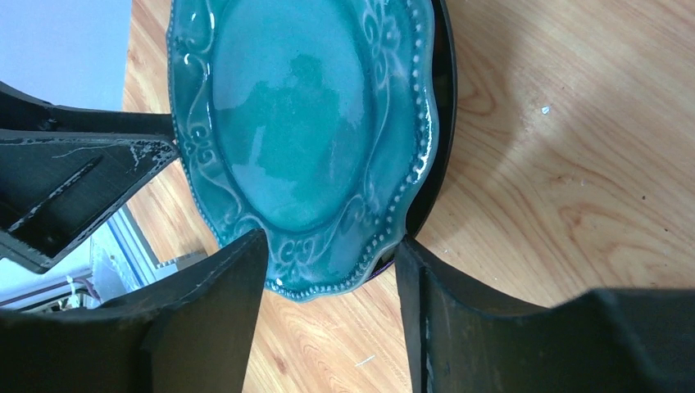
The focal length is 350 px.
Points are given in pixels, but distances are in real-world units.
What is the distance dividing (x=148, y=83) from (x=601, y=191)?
15.25 inches

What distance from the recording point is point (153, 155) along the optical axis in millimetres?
189

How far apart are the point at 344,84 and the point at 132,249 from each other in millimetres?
468

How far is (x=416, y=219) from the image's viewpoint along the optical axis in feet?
0.506

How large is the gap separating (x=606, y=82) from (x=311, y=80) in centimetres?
12.0

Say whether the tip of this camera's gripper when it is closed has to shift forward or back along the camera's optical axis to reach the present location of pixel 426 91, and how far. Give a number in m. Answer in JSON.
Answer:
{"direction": "back", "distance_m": 0.029}

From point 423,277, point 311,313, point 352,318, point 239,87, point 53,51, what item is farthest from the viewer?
point 53,51

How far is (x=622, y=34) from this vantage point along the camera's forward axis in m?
0.117

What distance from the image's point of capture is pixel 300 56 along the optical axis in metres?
0.173

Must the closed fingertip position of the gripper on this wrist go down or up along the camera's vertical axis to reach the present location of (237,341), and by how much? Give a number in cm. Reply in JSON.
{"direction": "down", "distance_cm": 2.8}

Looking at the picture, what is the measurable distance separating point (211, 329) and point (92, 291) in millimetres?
749

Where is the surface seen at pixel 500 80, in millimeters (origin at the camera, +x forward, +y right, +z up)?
(145, 65, 47)

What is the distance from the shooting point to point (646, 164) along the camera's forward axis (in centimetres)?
12.0

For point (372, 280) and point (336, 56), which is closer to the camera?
point (336, 56)

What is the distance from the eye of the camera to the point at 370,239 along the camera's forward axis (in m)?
0.145

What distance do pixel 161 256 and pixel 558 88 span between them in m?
0.442

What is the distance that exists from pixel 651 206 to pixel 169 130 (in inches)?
10.43

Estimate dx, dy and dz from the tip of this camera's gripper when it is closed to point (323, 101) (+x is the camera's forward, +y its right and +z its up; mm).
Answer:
(20, -4, 63)

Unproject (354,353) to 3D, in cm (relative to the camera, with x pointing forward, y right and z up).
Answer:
(23.9, 0.7, -10.8)

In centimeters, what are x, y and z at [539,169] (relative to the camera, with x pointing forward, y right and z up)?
(14.2, 8.0, 1.0)

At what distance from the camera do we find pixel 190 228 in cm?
36.2

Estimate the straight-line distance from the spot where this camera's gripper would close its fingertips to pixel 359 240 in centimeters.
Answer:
1.3

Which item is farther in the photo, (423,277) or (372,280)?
(372,280)

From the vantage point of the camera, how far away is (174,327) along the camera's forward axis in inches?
2.70

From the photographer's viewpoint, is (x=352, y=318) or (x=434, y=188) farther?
(x=352, y=318)

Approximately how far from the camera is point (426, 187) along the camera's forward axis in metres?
0.147

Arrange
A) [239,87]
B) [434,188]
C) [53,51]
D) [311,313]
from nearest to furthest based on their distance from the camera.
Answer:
[434,188]
[239,87]
[311,313]
[53,51]
